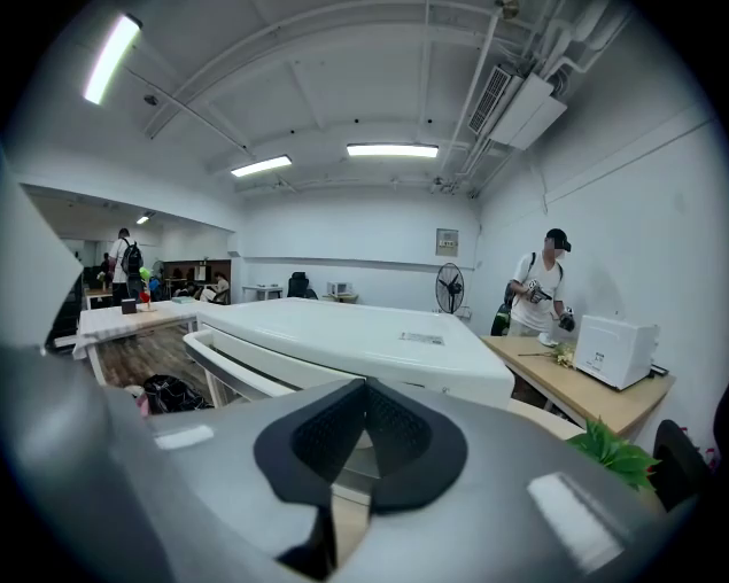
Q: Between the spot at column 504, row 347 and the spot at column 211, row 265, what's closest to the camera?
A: spot at column 504, row 347
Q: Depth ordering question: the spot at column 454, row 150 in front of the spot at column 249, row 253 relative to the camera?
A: Yes
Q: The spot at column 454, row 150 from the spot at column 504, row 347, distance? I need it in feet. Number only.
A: 10.0
